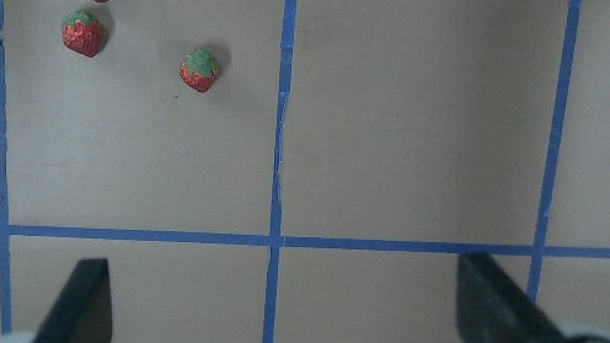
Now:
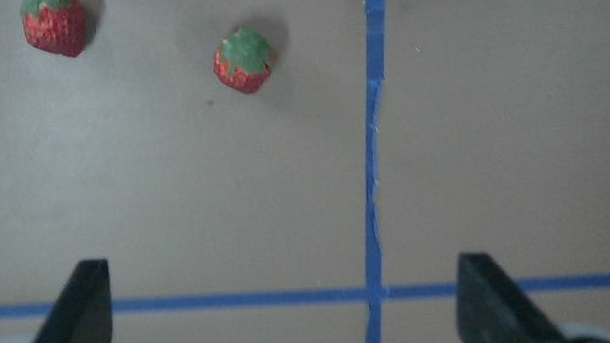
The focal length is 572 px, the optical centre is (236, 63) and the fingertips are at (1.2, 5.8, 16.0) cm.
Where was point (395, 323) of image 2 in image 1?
[288, 264]
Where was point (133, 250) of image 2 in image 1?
[113, 193]
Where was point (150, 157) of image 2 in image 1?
[132, 129]
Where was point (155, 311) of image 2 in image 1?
[123, 240]
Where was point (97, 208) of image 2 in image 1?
[92, 161]
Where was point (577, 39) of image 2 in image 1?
[414, 79]
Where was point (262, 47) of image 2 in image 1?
[211, 60]
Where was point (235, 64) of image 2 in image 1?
[193, 69]
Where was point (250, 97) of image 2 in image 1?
[202, 95]
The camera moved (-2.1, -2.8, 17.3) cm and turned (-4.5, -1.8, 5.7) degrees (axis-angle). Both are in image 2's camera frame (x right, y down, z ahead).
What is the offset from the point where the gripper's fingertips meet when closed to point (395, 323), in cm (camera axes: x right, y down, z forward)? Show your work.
Same point in image 1: (288, 264)
Lens distortion: small
Without the rotation = (288, 264) rotated by (4.5, 1.8, -5.7) degrees = (322, 209)
Parallax in y = 209 - 323 = -114 px
Pixels from centre = 209 - 63 = 146 px
Depth = (focal length · move down - pixels from centre · move ahead) / parallax = (572 · (-2.8) - 146 · 17.3) / (-114) = (-1601.6 - 2525.8) / (-114) = -4127.4 / (-114) = 36.2 cm
Right of the camera ≈ 10.1 cm
Down from the camera ≈ 16.6 cm
Offset = (right, down, depth) - fingertips = (10.1, 16.6, 36.2) - (1.2, 5.8, 16.0) = (8.9, 10.8, 20.2) cm
Between the fingers? no
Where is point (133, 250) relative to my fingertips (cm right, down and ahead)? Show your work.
Same point in image 1: (113, 193)
Lens distortion: small
Without the rotation = (113, 193) rotated by (4.5, 1.8, -5.7) degrees = (144, 156)
Parallax in y = 156 - 250 = -94 px
Pixels from centre = 156 - 63 = 93 px
Depth = (focal length · move down - pixels from centre · move ahead) / parallax = (572 · (-2.8) - 93 · 17.3) / (-94) = (-1601.6 - 1608.9) / (-94) = -3210.5 / (-94) = 34.2 cm
Right of the camera = (x - centre x) · depth / focal length = (133 - 236) · 34.2 / 572 = -6.2 cm
Down from the camera = (y - centre y) · depth / focal length = (250 - 63) · 34.2 / 572 = 11.2 cm
Offset = (right, down, depth) - fingertips = (-6.2, 11.2, 34.2) - (1.2, 5.8, 16.0) = (-7.4, 5.4, 18.2) cm
Between the fingers? no
